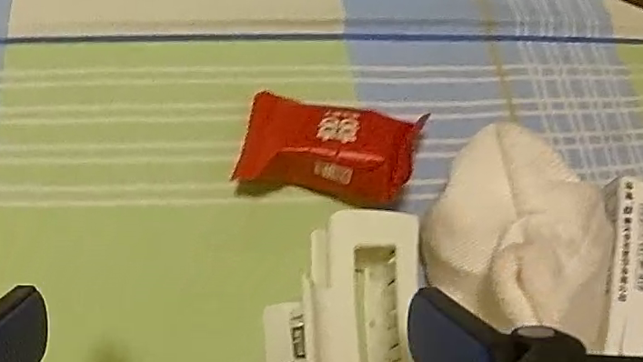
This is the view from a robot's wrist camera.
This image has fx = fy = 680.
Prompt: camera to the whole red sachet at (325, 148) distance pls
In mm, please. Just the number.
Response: 233

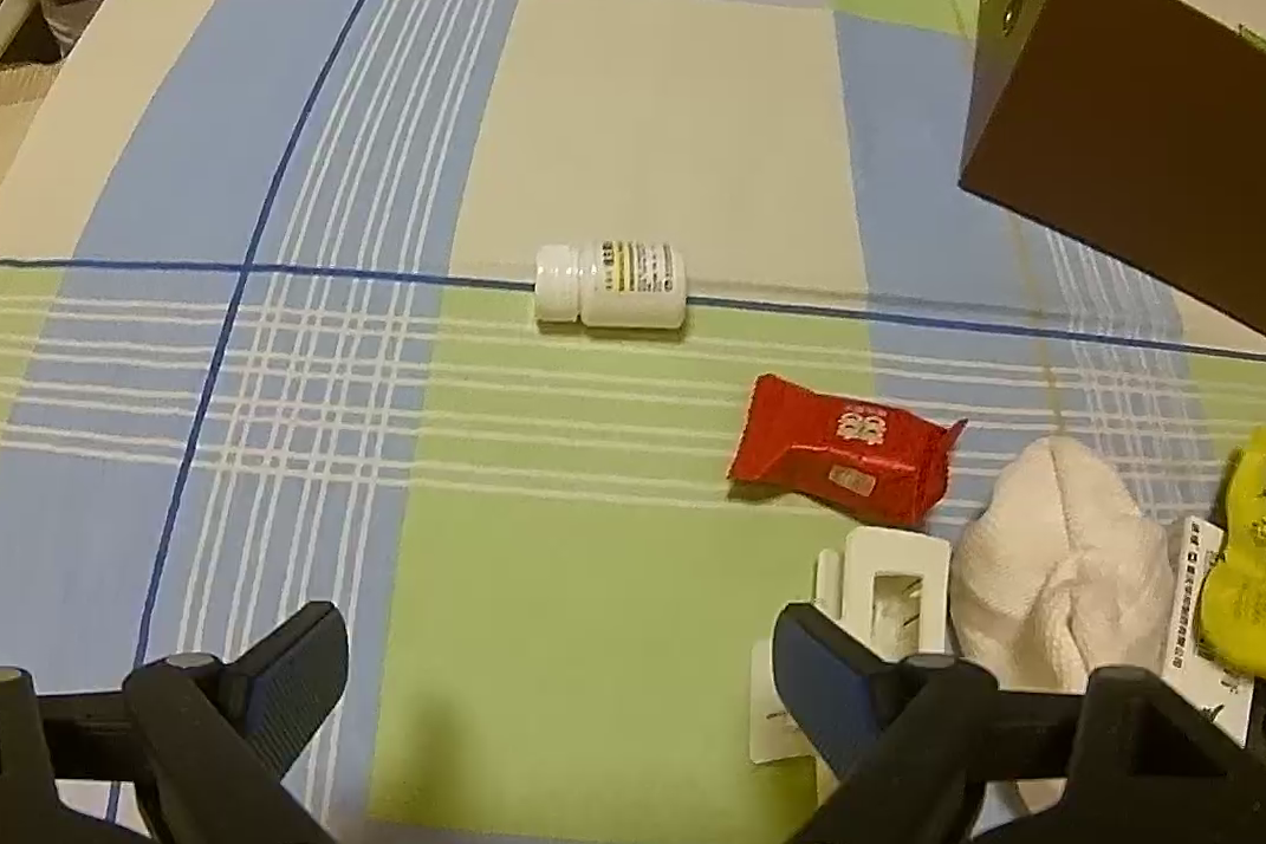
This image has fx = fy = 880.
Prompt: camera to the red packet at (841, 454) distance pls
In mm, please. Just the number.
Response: 238

